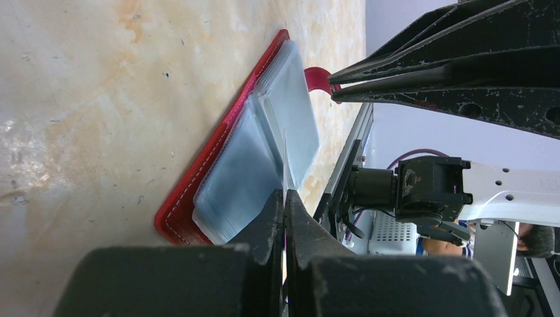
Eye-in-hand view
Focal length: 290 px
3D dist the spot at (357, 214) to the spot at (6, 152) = 500 mm.
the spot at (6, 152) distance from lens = 67 mm.
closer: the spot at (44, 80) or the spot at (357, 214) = The spot at (44, 80).
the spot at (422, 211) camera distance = 361 mm.
